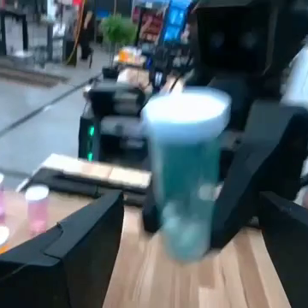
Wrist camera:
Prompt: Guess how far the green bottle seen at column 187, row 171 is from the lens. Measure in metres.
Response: ~0.1 m.

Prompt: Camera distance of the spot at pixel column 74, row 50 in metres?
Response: ~5.2 m.

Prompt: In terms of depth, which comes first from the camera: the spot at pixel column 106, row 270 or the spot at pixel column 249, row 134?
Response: The spot at pixel column 106, row 270.

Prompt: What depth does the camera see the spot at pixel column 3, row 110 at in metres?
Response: ~3.3 m.

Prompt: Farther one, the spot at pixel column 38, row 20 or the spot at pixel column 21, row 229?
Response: The spot at pixel column 38, row 20.

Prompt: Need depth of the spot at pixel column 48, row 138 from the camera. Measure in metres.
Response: ~2.8 m.

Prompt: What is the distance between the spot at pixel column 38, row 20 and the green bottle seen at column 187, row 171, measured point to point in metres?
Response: ~5.8 m.

